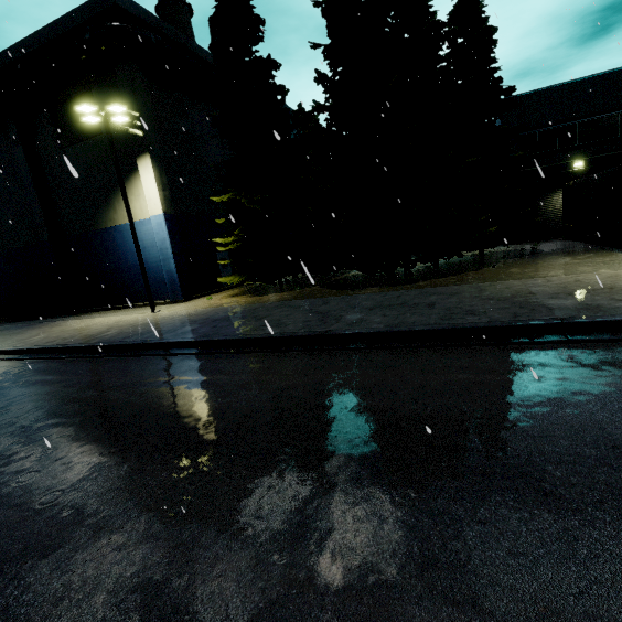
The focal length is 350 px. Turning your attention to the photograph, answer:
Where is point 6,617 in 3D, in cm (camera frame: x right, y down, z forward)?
(-227, 229, 268)

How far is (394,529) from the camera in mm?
2825

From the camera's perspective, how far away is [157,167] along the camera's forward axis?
803 inches

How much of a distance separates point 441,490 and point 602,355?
13.4ft

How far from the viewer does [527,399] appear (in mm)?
4429

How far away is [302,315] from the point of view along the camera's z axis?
35.6 ft

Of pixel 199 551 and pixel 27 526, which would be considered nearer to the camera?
pixel 199 551

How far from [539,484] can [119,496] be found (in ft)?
13.8

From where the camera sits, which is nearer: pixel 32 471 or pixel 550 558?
pixel 550 558

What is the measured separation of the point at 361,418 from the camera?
4674mm

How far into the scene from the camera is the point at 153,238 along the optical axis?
21811 mm

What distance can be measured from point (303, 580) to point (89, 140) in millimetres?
26455

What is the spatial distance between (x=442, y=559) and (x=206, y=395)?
15.9 feet

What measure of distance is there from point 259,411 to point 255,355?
310 centimetres

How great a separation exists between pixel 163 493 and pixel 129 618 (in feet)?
4.50

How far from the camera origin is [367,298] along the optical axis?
12107mm

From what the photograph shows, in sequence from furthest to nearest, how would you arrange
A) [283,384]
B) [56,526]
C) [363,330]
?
1. [363,330]
2. [283,384]
3. [56,526]

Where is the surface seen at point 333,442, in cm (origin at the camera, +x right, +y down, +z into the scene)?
(28, 159, 422)

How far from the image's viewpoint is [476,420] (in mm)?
4158

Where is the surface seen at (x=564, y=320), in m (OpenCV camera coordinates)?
(4.70, 0.18, 6.37)

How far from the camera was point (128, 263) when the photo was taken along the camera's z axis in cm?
2304

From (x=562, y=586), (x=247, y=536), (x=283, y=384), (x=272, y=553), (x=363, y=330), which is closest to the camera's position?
(x=562, y=586)

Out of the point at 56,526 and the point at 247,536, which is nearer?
the point at 247,536
